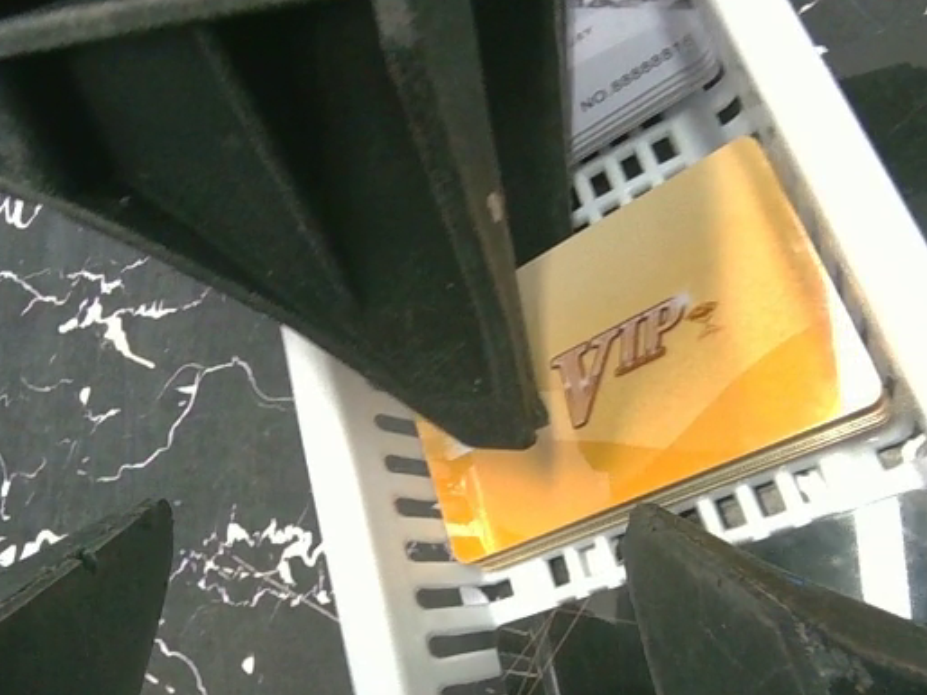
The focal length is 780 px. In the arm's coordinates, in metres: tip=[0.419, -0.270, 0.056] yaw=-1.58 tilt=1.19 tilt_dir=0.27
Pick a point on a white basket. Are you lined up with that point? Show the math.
White basket: at (419, 600)
Where the gripper would land if lowered vertically: (395, 520)
Gap right in the image ≈ 0.002 m
Gap up in the image ≈ -0.015 m
Image right, in the arm's axes = (cos(yaw), sin(yaw)) = (cos(-1.58), sin(-1.58)) = (-0.009, -1.000)
Image up, in the arm's axes = (-sin(yaw), cos(yaw)) = (1.000, -0.009)
Move = gap right * image right + gap up * image up = 0.002 * (-0.009, -1.000) + (-0.015) * (1.000, -0.009) = (-0.015, -0.002) m
Goal = tip + move = (0.419, -0.270) + (-0.015, -0.002) = (0.404, -0.272) m
Distance to move = sqrt((-0.015)^2 + (-0.002)^2) = 0.015 m
Lined up (within 0.02 m)? 0.015 < 0.02, so yes
